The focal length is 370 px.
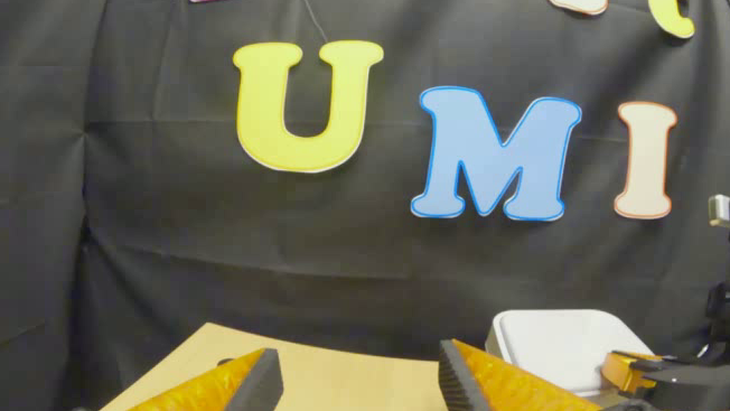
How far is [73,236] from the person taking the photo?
807mm

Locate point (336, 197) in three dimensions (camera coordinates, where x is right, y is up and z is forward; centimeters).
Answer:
(-6.2, 1.9, 78.2)

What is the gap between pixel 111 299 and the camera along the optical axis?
875mm

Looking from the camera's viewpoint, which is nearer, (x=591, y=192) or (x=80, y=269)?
(x=591, y=192)

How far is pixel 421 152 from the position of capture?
751 millimetres

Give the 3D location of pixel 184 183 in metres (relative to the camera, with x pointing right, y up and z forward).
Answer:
(-0.441, 0.059, 0.794)

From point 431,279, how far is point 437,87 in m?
0.482

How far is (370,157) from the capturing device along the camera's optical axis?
76.1 centimetres

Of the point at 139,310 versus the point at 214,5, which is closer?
the point at 214,5

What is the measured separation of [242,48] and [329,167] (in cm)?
38.6

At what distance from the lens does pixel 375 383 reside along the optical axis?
0.688 meters

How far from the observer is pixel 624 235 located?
656 mm

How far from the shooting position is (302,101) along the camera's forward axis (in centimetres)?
74.2

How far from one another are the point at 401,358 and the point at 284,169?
0.608 metres

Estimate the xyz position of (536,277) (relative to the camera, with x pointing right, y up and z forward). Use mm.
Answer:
(404, -193, 760)

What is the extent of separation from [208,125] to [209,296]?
0.494m

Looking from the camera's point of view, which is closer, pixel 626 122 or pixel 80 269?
pixel 626 122

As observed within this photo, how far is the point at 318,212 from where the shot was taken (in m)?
0.789

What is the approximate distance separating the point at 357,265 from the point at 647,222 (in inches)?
27.16

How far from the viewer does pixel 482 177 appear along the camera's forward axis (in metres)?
0.725

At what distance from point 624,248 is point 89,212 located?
1.412 m
